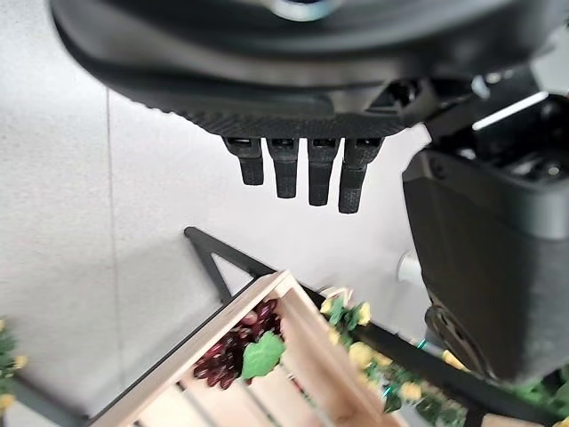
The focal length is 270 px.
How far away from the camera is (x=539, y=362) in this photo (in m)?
0.07

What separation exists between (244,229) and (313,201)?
0.70 meters

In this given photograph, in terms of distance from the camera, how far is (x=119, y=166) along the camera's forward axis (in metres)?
0.56

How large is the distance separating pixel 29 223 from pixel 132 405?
1.355 ft

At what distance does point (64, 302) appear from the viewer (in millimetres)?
549

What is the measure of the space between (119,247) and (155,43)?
2.223ft

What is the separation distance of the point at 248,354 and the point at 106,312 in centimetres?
44.0

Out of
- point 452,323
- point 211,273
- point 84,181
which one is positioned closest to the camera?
point 452,323

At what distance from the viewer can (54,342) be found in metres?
0.55

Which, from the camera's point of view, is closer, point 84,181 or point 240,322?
point 240,322

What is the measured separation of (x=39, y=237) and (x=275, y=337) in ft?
1.58

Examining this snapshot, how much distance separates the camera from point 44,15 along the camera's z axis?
42.9 cm

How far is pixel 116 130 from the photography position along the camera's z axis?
1.781ft

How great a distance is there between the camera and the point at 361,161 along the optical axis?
4.96 inches

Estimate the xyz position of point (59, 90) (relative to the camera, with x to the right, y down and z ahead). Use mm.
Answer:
(-425, -234, 469)

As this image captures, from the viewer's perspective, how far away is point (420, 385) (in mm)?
340

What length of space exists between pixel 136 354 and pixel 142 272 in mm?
220

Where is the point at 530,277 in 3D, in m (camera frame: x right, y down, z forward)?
(0.047, 0.011, 0.055)

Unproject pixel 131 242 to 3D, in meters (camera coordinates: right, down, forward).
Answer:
(-0.386, 0.044, 0.616)

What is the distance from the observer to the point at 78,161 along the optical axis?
0.51 metres

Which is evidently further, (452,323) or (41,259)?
(41,259)

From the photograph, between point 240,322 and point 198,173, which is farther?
point 198,173

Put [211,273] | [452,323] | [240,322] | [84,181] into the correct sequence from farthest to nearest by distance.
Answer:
[211,273] → [84,181] → [240,322] → [452,323]
